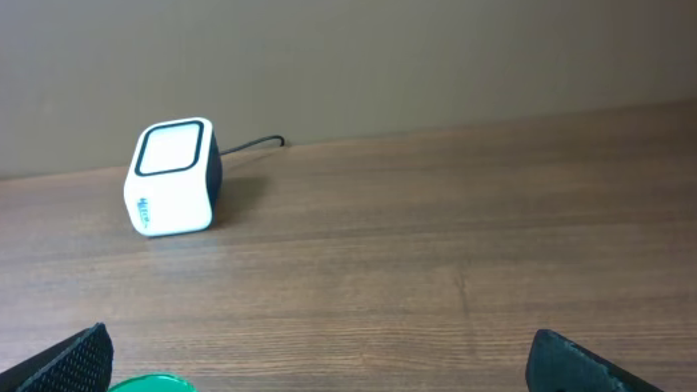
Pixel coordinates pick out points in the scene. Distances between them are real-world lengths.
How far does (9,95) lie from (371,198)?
1.807 feet

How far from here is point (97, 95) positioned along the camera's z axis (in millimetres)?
592

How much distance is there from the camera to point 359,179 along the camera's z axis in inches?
20.17

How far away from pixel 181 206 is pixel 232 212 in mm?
60

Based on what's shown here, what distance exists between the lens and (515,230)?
39.8 cm

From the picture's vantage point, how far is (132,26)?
546 mm

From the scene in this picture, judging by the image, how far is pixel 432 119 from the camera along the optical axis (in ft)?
1.991

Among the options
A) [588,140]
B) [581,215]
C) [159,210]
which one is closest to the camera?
[581,215]

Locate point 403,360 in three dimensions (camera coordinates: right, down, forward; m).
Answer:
(0.036, 0.109, 0.291)

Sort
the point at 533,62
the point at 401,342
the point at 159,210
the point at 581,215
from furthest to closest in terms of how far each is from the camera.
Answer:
1. the point at 533,62
2. the point at 159,210
3. the point at 581,215
4. the point at 401,342

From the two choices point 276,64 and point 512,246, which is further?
point 276,64

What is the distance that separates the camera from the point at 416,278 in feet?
1.176

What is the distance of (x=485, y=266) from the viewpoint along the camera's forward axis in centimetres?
36.2

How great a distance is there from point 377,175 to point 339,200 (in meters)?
0.065

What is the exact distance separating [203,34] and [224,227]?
0.881 ft

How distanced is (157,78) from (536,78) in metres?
0.508

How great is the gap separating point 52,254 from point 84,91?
0.852 feet

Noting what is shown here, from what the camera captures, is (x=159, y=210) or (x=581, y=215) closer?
(x=581, y=215)

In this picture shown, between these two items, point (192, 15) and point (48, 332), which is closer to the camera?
point (48, 332)

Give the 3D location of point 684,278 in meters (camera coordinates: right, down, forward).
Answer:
(0.243, 0.059, 0.328)

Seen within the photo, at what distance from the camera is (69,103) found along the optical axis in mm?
598

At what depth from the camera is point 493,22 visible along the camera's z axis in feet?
1.781

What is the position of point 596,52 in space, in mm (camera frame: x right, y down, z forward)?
(312, -181, 561)
